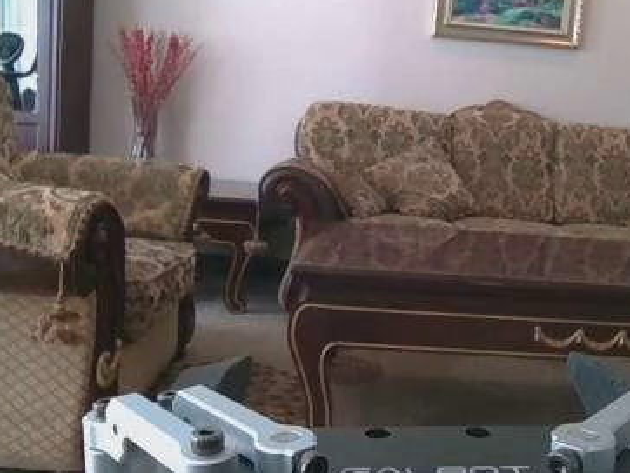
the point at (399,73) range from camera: 3.64 m
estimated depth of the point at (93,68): 3.70 m
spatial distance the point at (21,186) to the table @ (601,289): 1.33 m
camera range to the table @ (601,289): 1.64 m
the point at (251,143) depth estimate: 3.74 m
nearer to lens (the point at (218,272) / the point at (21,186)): the point at (21,186)
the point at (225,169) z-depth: 3.77 m
